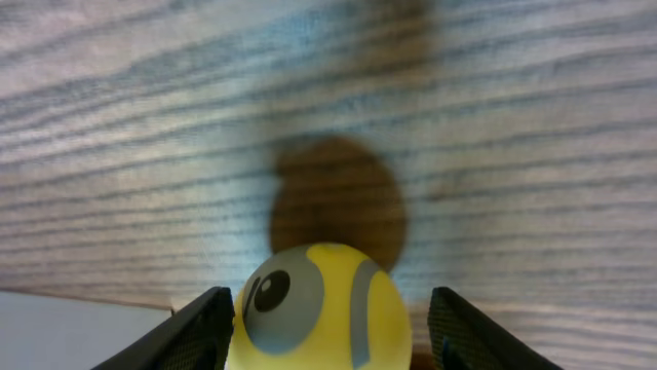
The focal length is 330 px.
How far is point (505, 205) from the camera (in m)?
0.111
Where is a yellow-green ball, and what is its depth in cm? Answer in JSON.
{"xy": [322, 317], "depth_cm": 8.8}
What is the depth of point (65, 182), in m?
0.127
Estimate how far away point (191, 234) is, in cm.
13.3
